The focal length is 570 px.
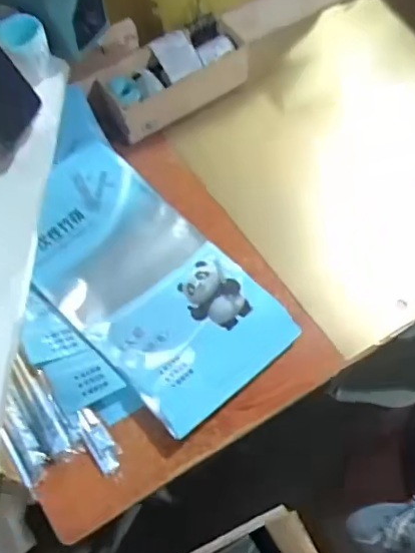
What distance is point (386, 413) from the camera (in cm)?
118.5

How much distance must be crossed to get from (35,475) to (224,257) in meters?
0.339

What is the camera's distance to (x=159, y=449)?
0.618 meters

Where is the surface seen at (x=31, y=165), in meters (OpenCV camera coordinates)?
(-0.206, -0.128, 0.674)

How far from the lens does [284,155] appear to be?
957mm

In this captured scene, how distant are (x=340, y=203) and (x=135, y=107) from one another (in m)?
0.455

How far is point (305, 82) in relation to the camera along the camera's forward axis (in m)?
0.922

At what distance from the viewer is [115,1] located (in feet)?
3.196

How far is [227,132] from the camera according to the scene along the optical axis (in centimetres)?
87.7

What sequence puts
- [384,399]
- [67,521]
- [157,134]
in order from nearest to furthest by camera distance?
[67,521] → [157,134] → [384,399]

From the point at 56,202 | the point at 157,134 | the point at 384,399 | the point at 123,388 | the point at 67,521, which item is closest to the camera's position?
the point at 67,521

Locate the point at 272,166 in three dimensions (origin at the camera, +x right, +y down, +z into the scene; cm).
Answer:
(10.5, -17.8, 96.2)

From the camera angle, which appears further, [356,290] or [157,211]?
[356,290]

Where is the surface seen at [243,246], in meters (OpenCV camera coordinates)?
(0.046, -0.037, 0.752)

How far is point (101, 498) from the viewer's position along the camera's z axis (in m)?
0.586

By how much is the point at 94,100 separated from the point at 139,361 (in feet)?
1.267

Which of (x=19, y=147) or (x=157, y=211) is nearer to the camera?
(x=19, y=147)

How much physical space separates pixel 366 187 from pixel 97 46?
0.536 metres

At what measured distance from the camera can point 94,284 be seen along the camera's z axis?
0.696 meters

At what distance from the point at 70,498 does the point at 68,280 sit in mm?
258

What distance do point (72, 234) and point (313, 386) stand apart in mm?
352

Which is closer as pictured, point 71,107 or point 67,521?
point 67,521

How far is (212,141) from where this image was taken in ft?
2.892
